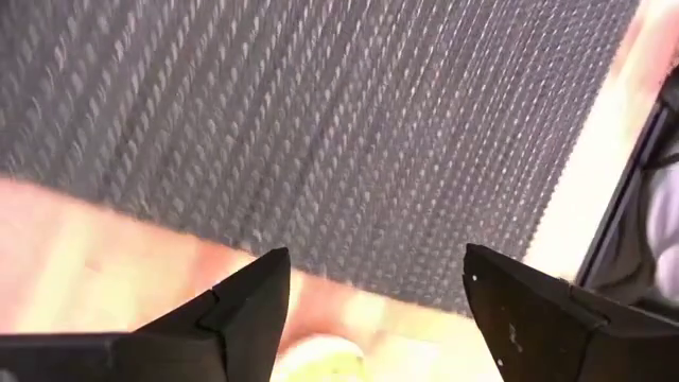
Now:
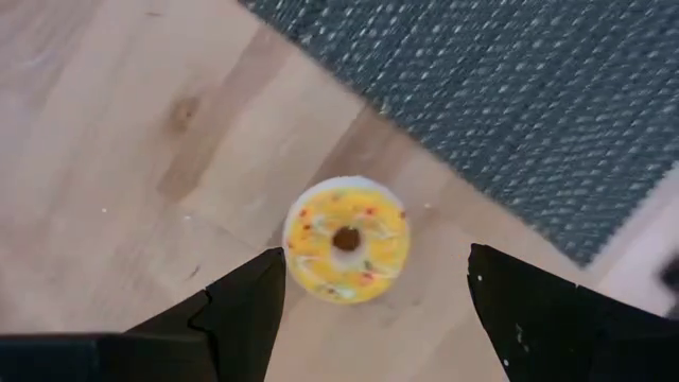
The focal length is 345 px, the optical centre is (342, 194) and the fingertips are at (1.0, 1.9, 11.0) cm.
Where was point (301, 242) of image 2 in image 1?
out of view
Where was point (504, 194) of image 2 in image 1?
[427, 299]
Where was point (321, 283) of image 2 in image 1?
out of view
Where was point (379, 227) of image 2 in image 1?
out of view
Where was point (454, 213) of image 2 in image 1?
[396, 328]
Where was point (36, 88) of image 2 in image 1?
out of view
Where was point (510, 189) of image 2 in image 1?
[430, 294]
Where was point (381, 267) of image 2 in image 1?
out of view
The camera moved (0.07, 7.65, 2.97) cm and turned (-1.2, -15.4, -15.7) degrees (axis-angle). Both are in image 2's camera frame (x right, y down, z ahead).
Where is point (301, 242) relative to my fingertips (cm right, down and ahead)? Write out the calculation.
In image 1: out of view, so can't triangulate
Depth by eye ≈ 12.5 cm
Right of the camera = (x - centre x) * depth / focal length = (301 - 342) * 12.5 / 345 = -1.5 cm
Down from the camera = (y - centre y) * depth / focal length = (242 - 194) * 12.5 / 345 = 1.7 cm
Offset = (right, down, depth) - fingertips = (-1.5, 1.7, 12.5) - (1.0, 1.9, 11.0) = (-2.5, -0.2, 1.5) cm
Between the fingers? maybe
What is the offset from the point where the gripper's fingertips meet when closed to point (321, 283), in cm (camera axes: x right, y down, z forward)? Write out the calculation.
In image 1: out of view, so can't triangulate
Depth by eye ≈ 12.8 cm
Right of the camera = (x - centre x) * depth / focal length = (321 - 342) * 12.8 / 345 = -0.8 cm
Down from the camera = (y - centre y) * depth / focal length = (283 - 194) * 12.8 / 345 = 3.3 cm
Offset = (right, down, depth) - fingertips = (-0.8, 3.3, 12.8) - (1.0, 1.9, 11.0) = (-1.8, 1.4, 1.8) cm
Between the fingers? no
